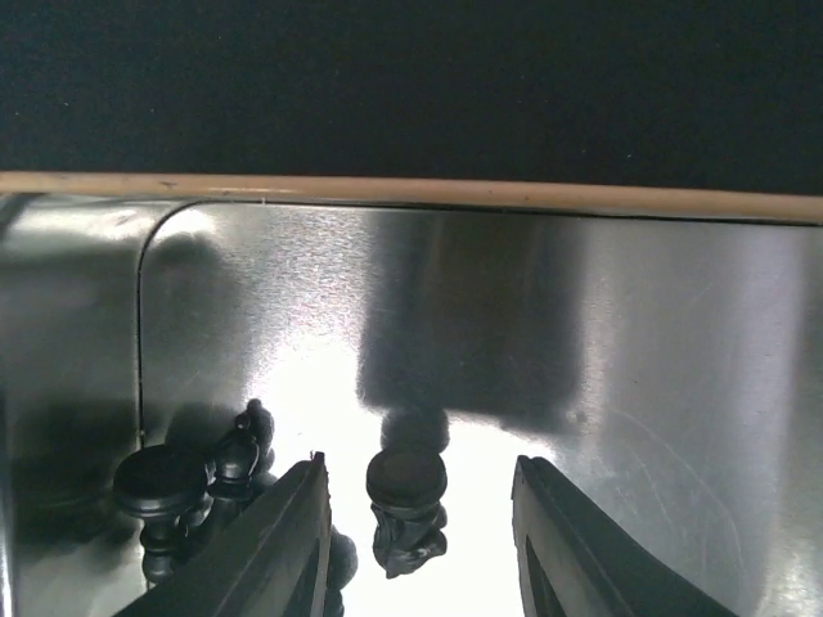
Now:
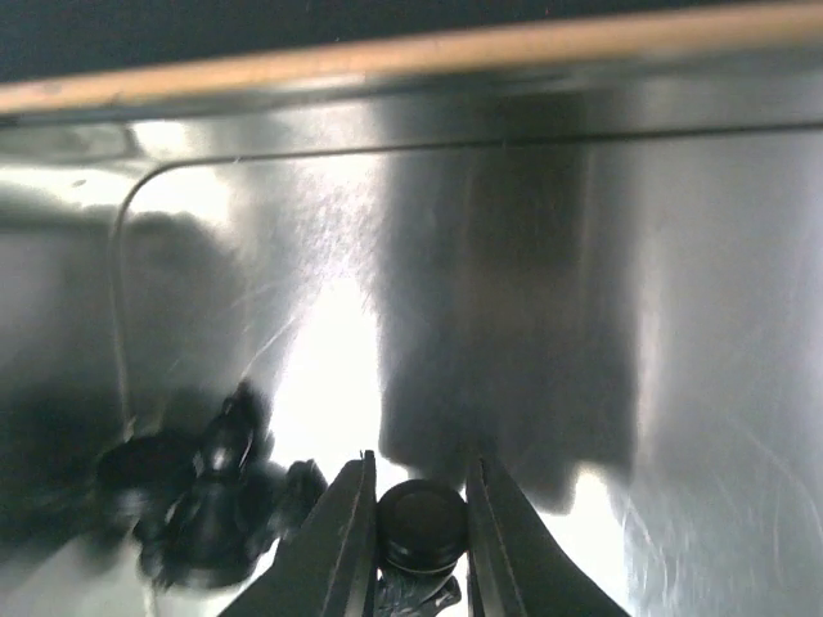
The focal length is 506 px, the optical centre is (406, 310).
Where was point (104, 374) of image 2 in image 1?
[123, 388]
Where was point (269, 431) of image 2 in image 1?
[272, 446]
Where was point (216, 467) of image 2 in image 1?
[229, 476]
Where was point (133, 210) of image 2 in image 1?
[158, 238]
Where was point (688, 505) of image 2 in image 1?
[635, 524]
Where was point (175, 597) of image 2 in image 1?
hidden
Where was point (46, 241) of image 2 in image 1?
[90, 269]
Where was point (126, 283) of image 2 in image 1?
[146, 304]
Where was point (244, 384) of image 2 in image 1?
[253, 404]
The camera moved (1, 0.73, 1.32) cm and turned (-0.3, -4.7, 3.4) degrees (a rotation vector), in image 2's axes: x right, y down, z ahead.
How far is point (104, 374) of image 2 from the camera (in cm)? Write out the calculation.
Same point in image 1: (123, 388)
Lens distortion: small
Without the rotation = (123, 388) rotated by (0.3, 4.7, -3.4) degrees = (180, 397)
Parallax in x = 180 − 104 = 76 px
Pixels from centre = 180 − 406 = -226 px
Depth = (focal length × move right − pixels from centre × move ahead) ÷ parallax = (506 × 1 − (-226) × 1.32) ÷ 76 = (506 − (-298.32)) ÷ 76 = 804.32 ÷ 76 = 10.6 cm
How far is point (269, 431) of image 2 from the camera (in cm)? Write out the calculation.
Same point in image 1: (272, 446)
Lens distortion: small
Without the rotation = (272, 446) rotated by (0.3, 4.7, -3.4) degrees = (324, 447)
Parallax in x = 324 − 269 = 55 px
Pixels from centre = 324 − 406 = -82 px
Depth = (focal length × move right − pixels from centre × move ahead) ÷ parallax = (506 × 1 − (-82) × 1.32) ÷ 55 = (506 − (-108.24)) ÷ 55 = 614.24 ÷ 55 = 11.2 cm
